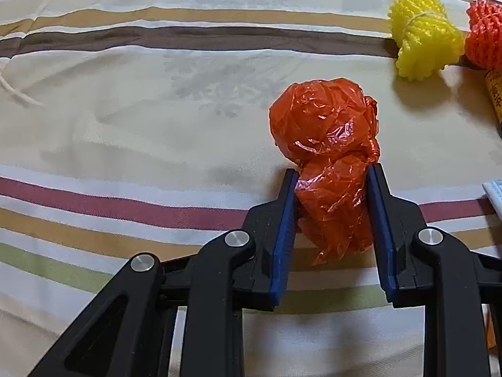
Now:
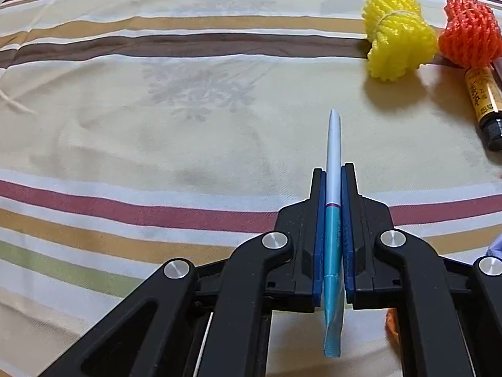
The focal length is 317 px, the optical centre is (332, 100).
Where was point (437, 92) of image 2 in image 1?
[460, 92]
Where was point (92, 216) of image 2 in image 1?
[116, 219]
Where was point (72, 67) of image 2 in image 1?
[85, 57]
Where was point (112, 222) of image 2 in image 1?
[139, 225]
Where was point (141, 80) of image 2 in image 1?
[163, 73]
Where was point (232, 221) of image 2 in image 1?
hidden
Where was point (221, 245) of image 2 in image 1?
hidden
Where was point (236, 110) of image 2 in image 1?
[268, 107]
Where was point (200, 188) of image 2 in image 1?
[236, 187]
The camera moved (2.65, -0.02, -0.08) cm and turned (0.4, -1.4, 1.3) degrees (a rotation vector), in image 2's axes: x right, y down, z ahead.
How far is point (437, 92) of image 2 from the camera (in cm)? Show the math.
Same point in image 1: (460, 92)
Lens distortion: too large to triangulate
Depth ~ 23.8 cm
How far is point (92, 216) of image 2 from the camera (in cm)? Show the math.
Same point in image 1: (116, 219)
Lens distortion: too large to triangulate
Depth ~ 12.8 cm
